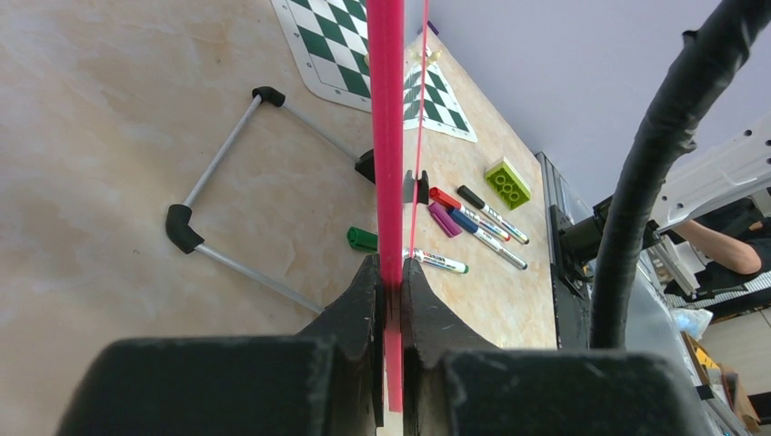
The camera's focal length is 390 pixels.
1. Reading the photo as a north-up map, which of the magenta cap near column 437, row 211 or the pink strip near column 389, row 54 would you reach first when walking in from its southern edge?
The magenta cap
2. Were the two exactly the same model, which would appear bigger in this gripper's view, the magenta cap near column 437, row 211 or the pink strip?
The pink strip
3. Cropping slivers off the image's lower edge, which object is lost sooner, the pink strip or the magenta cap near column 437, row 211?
The magenta cap
